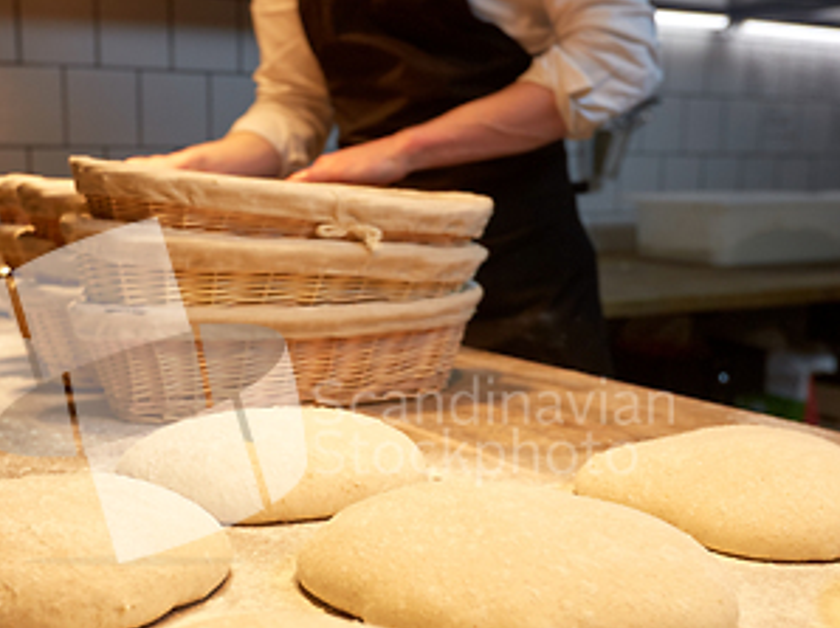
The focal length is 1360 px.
Prompt: Is point (288, 328) less than 89 in away from where the picture was taken? Reply YES or NO.
Response: YES

Prompt: Roughly how far is the woven banneton basket at (263, 268) from the dough on work surface at (520, 573) in the actual scene? Report lengths in inches. Number only.
Response: 13.9

Prompt: Tell me the distance from the viewpoint to point (539, 325). Report lengths in inches. Number only.
Response: 53.6

Prompt: Now determine: the dough on work surface at (520, 573) or the woven banneton basket at (263, 268), which is farther from the camera?
Response: woven banneton basket

Prompt: From this vantage point, how far off is point (379, 49)? Report lengths in inches. Number only.
Response: 54.5

Prompt: Q: distance between point (539, 325) and point (288, 328)? Report lengths in inches. Number only.
Response: 17.7

